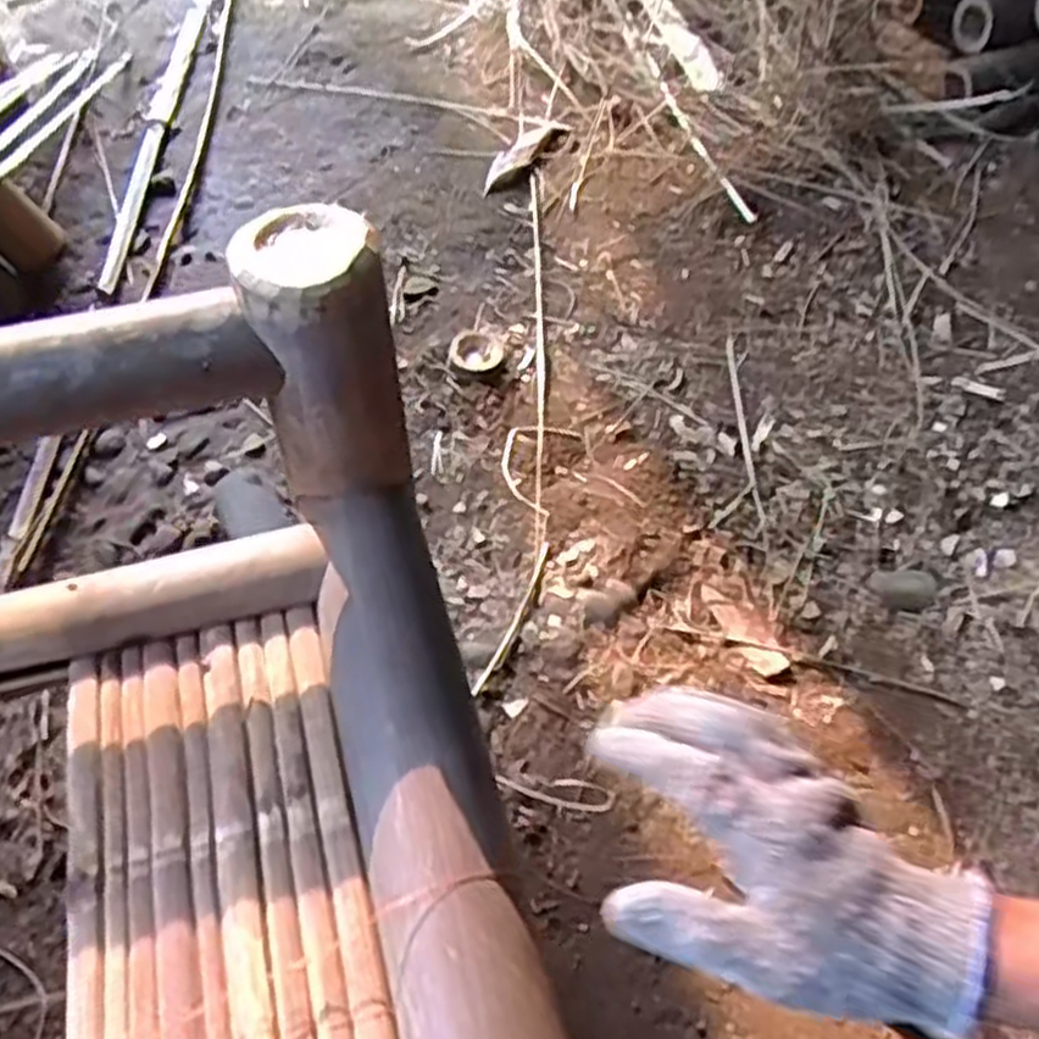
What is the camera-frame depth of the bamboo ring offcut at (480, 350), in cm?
111.2
